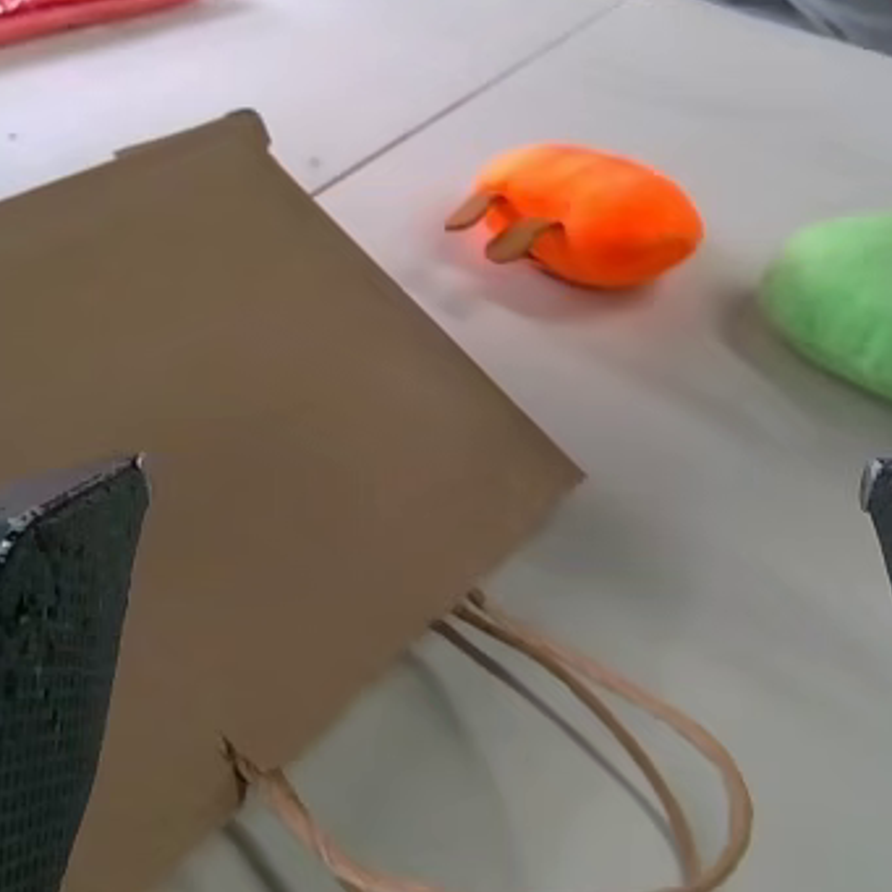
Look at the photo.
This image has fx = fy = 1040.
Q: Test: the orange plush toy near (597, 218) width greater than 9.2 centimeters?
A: no
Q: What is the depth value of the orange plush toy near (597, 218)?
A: about 37.1 centimeters
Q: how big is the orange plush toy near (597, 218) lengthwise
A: about 8.5 centimeters
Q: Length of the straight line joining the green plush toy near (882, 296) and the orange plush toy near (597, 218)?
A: about 10.0 centimeters
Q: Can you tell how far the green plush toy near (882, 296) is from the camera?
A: about 35.2 centimeters
